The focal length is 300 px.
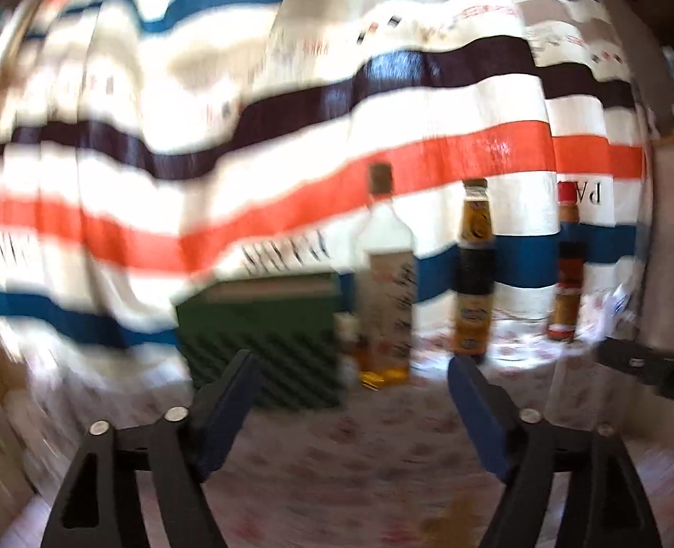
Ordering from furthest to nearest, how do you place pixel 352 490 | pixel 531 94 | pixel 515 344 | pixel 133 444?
pixel 515 344
pixel 352 490
pixel 531 94
pixel 133 444

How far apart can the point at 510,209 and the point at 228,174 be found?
1.101 ft

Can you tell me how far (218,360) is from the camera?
0.914 ft

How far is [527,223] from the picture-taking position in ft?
0.964

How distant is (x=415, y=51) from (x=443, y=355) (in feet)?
1.371

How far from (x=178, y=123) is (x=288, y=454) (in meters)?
0.480

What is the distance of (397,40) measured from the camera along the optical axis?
0.933ft

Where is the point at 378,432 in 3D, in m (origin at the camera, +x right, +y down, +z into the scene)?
(0.048, 0.190, 0.317)

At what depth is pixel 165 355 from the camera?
1.176ft

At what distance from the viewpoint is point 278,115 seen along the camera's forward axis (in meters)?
0.299

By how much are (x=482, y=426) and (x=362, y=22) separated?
45.2 cm

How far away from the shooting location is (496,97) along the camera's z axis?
0.276m

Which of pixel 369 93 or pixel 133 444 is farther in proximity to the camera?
pixel 369 93

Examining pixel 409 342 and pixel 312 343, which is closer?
pixel 312 343

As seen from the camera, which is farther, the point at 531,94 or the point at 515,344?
the point at 515,344

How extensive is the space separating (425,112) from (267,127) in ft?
0.620

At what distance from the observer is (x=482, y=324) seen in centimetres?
33.9

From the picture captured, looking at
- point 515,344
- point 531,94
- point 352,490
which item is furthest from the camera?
point 515,344

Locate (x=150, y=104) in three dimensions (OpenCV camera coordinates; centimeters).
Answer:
(-28.4, -25.4, 32.6)

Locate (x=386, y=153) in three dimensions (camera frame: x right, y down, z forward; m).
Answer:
(0.057, -0.141, 0.324)

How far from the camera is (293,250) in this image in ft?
1.263

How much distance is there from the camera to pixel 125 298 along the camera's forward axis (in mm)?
307

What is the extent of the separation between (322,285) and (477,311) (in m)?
0.196
